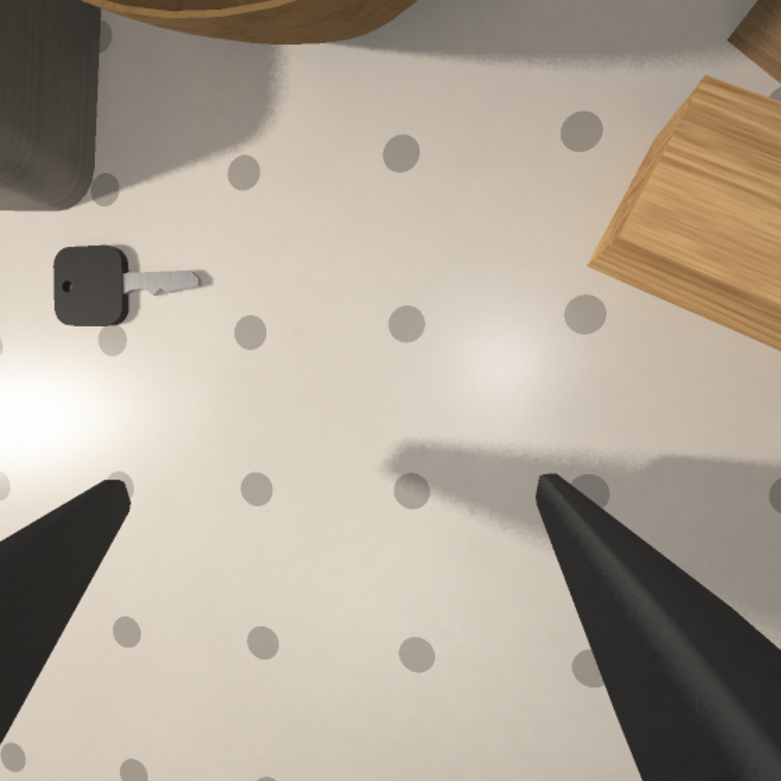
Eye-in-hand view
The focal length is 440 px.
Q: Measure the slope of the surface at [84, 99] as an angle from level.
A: 90°
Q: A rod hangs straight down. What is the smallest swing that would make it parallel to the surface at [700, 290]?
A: 0°
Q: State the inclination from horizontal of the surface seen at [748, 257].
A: 0°
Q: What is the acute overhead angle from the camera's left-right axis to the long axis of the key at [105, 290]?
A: 0°
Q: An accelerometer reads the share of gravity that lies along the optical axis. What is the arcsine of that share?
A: 80°
